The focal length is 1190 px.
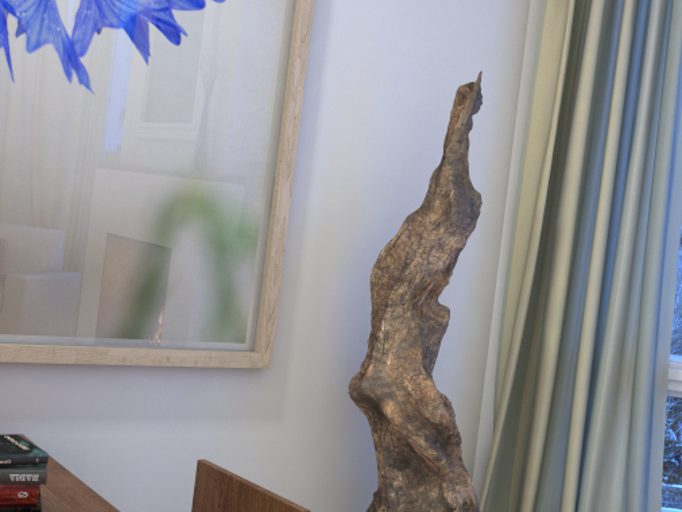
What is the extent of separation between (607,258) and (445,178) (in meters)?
0.48

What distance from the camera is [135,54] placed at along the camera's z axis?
7.50ft

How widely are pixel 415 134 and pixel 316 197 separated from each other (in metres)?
0.28

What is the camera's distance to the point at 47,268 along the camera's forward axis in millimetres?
2247

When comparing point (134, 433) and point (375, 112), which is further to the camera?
point (375, 112)

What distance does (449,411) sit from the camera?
2396 mm

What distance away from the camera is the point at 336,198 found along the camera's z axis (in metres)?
2.54

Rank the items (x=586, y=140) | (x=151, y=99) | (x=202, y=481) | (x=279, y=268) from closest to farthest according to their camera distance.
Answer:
1. (x=202, y=481)
2. (x=151, y=99)
3. (x=279, y=268)
4. (x=586, y=140)

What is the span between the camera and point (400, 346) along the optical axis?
2.38 metres

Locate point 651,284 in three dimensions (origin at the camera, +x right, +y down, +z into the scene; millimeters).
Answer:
(691, 65, 2608)

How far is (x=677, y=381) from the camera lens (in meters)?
2.69

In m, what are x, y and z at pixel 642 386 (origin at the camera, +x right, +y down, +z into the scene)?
(0.67, 0.29, 2.62)

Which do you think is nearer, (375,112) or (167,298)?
(167,298)

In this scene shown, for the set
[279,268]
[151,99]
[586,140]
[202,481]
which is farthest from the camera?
[586,140]

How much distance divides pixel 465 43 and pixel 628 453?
99 centimetres

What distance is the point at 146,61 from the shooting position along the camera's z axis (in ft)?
7.53

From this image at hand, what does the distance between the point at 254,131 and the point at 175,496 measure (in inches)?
29.3

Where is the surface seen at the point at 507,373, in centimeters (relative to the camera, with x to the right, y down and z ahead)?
(38, 27, 269)

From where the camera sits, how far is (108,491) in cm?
236

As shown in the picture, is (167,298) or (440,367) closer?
(167,298)

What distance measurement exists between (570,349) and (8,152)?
129cm

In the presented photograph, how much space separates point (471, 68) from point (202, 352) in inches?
34.7

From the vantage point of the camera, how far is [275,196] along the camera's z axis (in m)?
2.44
